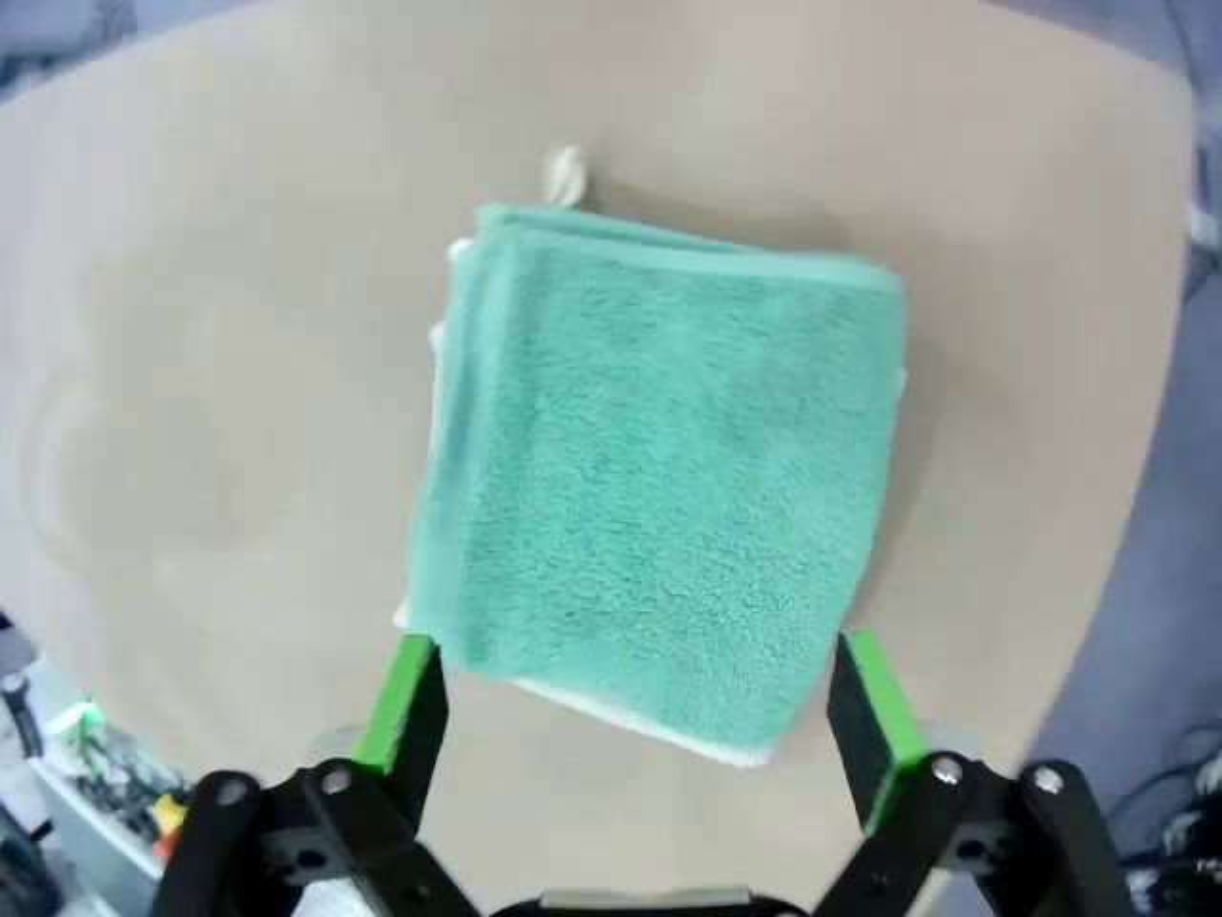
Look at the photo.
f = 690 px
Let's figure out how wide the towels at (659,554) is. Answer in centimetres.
17.4
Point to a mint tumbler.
not found
